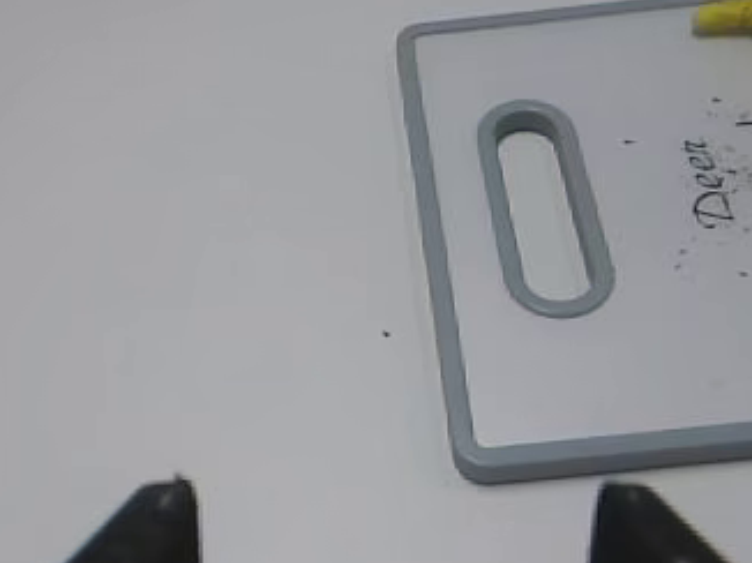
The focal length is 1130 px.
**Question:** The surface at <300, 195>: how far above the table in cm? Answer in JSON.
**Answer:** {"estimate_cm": 0.0}

